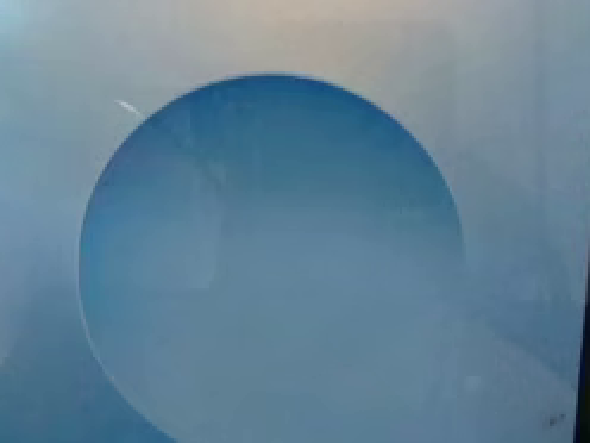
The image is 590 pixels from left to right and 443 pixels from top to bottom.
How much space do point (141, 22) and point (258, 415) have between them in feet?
0.149

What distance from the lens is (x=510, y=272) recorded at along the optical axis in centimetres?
8.9

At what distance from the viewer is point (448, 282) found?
89 mm

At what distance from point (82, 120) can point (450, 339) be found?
1.89 inches

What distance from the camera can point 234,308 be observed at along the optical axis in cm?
8.7

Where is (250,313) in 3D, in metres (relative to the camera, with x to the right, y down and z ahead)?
(-0.005, 0.010, 0.087)

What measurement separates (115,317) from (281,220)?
22 mm

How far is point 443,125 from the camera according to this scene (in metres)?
0.087

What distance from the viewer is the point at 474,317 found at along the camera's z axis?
0.089 m

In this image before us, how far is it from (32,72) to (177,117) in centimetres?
1.6

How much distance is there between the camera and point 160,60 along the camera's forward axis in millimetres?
83

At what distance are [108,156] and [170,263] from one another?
0.014 metres

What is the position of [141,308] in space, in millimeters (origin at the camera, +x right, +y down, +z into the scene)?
(-17, 10, 86)

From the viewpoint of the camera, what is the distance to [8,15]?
8.1 centimetres

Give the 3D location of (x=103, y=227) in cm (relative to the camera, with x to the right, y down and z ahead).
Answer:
(-2.1, 0.1, 8.5)

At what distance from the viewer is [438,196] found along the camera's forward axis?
8.8 centimetres

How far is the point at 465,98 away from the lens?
0.284 feet

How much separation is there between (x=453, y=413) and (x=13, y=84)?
0.061 meters
